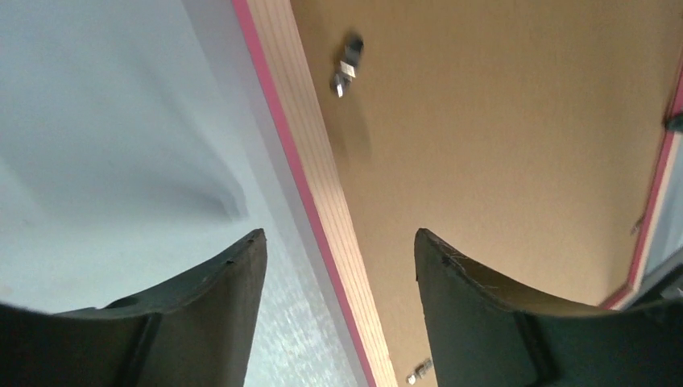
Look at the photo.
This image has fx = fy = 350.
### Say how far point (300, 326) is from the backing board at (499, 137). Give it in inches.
6.4 inches.

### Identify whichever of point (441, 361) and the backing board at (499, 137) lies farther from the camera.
The backing board at (499, 137).

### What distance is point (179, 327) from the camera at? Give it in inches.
2.7 inches.

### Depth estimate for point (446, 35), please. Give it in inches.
6.6 inches.

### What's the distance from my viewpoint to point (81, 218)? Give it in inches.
5.0 inches.

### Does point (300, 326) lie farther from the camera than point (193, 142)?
Yep.

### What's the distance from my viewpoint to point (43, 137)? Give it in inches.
4.4 inches.

